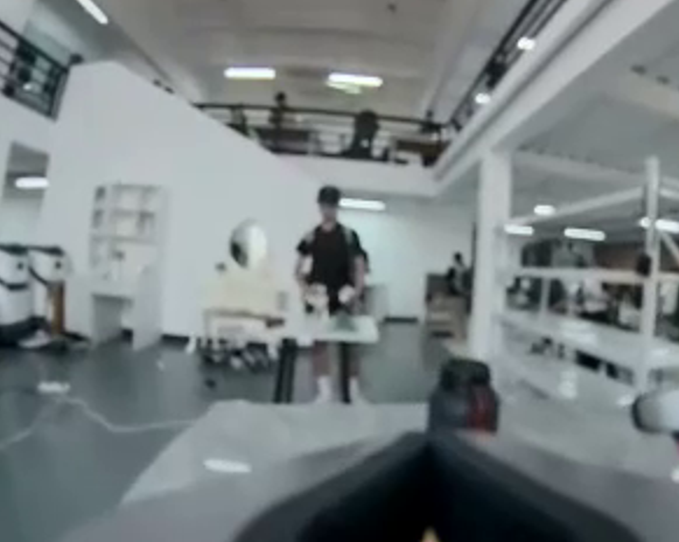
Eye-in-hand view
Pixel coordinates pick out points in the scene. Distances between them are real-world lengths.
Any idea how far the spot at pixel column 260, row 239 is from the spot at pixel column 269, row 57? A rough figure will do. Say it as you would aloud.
five hundred fifty-six centimetres
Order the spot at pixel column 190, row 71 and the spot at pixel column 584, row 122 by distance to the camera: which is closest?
the spot at pixel column 584, row 122
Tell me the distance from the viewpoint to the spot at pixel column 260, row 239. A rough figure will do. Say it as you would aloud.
four hundred twenty-four centimetres
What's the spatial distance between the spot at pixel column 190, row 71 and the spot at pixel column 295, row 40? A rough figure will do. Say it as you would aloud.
two hundred fifty-one centimetres
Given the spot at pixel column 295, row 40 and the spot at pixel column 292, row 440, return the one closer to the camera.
the spot at pixel column 292, row 440
